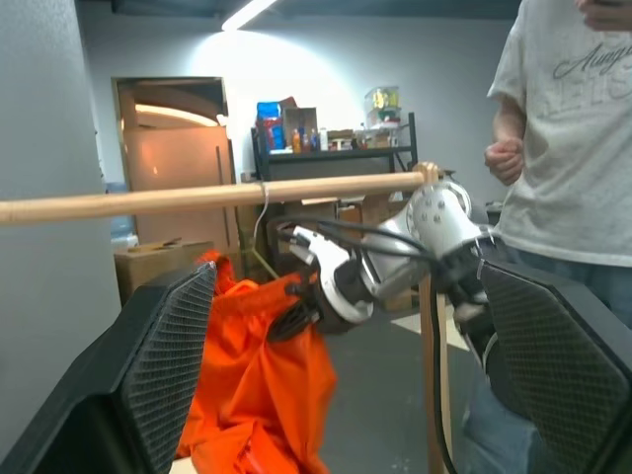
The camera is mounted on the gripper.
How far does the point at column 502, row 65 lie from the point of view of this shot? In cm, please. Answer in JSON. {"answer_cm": 82.2}
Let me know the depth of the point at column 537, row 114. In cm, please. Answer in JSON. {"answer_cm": 74.2}
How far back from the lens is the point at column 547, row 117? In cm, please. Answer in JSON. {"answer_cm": 72.2}
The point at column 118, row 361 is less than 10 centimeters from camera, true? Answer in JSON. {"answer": true}
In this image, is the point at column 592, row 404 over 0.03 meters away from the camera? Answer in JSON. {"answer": true}
